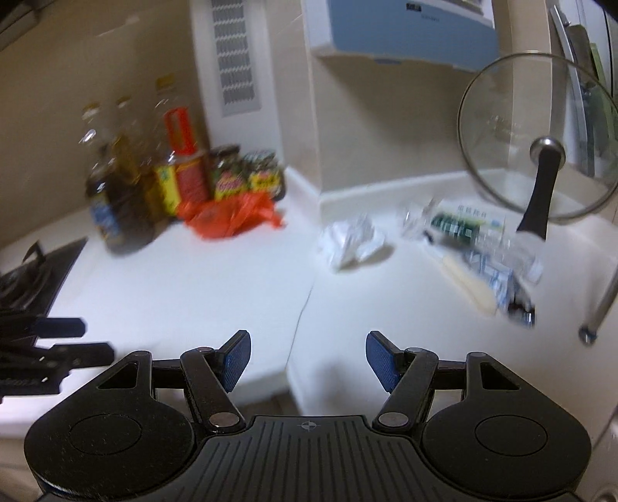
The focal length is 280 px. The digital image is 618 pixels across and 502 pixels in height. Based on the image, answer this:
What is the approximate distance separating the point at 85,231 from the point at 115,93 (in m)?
0.361

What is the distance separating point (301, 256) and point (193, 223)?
186 mm

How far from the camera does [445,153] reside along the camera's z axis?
443 mm

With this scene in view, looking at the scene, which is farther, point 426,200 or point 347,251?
point 426,200

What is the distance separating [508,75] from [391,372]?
65.4cm

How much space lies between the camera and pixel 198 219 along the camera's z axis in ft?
1.403

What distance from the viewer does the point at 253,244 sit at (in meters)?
0.433

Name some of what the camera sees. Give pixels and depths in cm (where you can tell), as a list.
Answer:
- crumpled white paper wad (350, 241): 34.6 cm
- clear printed plastic wrapper (476, 245)

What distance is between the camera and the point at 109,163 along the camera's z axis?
0.385 meters

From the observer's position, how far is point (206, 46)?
0.410 meters

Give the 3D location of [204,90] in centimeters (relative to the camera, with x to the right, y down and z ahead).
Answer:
(-19.5, -34.2, 46.1)

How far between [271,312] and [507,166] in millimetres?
593

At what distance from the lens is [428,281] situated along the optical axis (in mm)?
324

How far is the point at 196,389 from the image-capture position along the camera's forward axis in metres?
0.068

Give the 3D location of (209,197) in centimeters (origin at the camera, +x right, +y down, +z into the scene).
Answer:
(-18.9, -13.5, 53.5)

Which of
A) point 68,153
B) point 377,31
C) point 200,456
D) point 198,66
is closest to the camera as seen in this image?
point 200,456

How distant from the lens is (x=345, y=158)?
1.300 ft

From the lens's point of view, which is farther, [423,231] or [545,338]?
[423,231]
